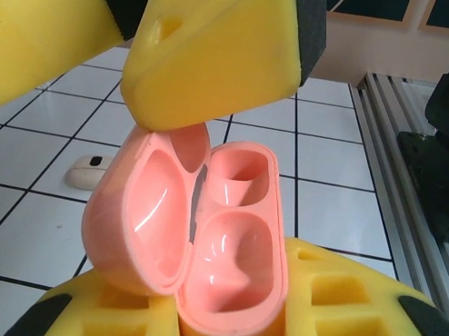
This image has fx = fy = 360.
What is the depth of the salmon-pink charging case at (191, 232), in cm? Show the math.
True size ≈ 3.7 cm
Edge pixels: (83, 232), (282, 232)
Size in the image = 282 - 83 = 199 px
Depth = focal length × true size / size in the image = 360 × 3.7 / 199 = 6.7 cm
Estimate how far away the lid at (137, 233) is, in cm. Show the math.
True size ≈ 2.9 cm
Edge pixels: (127, 290), (156, 133)
Size in the image = √((156 - 127)² + (290 - 133)²) = 160 px
Depth = focal length × true size / size in the image = 360 × 2.9 / 160 = 6.5 cm
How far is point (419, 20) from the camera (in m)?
0.663
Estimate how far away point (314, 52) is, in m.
0.090
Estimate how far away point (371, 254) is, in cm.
37.1
